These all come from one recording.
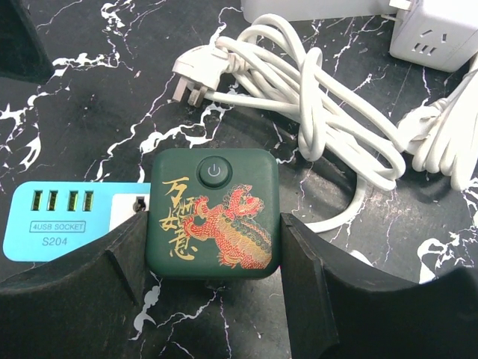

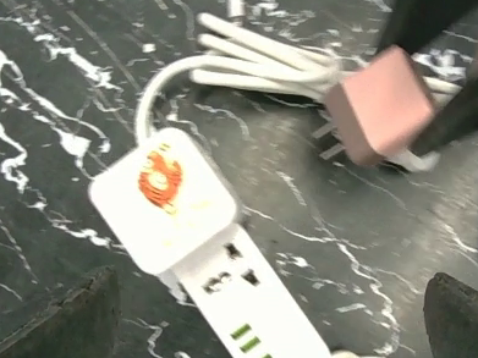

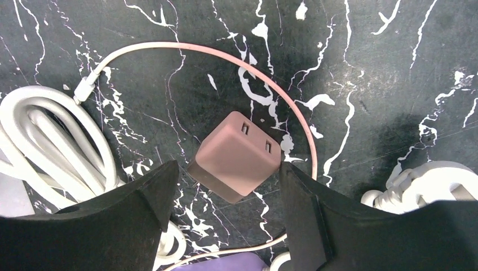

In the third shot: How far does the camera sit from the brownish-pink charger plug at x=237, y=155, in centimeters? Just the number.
13.3
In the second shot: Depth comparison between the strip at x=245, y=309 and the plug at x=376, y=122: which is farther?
strip
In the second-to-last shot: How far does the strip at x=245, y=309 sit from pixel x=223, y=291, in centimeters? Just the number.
1.6
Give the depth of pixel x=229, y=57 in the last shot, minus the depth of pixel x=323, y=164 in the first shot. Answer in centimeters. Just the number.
-11.5
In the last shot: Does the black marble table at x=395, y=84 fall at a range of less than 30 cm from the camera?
Yep
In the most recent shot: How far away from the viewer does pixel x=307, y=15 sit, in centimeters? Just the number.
11.6
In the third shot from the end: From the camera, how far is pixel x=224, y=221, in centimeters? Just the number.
13.3
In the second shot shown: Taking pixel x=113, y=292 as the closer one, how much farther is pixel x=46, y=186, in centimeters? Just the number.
20.8
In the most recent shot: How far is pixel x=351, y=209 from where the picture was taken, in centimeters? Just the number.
7.3
